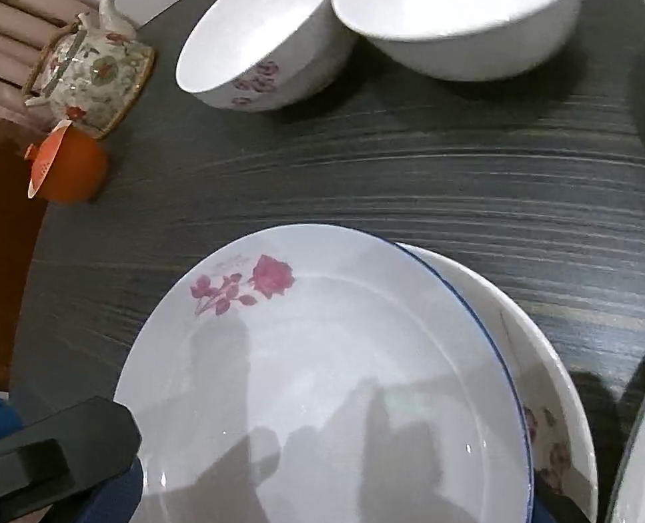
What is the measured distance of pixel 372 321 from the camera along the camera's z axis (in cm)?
14.9

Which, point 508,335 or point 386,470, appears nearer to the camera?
point 508,335

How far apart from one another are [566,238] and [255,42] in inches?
9.36

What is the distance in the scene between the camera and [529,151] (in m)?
0.160

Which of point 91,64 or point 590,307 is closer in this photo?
point 590,307

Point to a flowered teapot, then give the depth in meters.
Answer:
(88, 67), 0.374 meters

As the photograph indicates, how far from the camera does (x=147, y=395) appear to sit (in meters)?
0.178

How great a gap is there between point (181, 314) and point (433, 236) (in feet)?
0.385

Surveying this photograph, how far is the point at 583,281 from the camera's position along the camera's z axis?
0.437 feet

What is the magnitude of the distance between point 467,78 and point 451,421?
0.136 m

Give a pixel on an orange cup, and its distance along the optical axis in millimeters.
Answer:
(73, 166), 360 millimeters

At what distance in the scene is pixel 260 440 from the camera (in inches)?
6.89

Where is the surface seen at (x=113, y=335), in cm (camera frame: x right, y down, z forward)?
(-17.1, 5.5, 30.4)

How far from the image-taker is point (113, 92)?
40.4 cm

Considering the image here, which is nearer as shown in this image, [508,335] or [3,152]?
[508,335]

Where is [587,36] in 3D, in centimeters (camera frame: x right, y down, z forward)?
(13.2, -12.2, 15.5)

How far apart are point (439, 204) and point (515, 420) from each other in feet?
0.345

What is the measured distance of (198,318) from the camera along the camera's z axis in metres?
0.180

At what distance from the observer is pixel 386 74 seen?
0.218 meters
